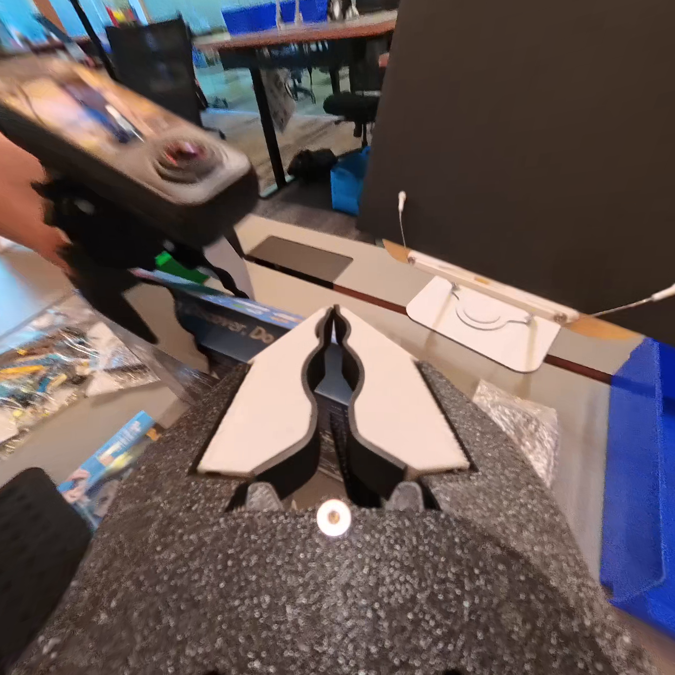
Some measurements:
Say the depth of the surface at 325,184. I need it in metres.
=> 2.456 metres
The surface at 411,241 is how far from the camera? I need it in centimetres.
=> 41.1 centimetres
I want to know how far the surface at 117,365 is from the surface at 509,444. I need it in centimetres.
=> 56.6 centimetres
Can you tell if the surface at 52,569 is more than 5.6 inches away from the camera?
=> Yes
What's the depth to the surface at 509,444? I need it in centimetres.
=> 6.9 centimetres
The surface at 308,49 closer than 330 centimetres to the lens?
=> Yes
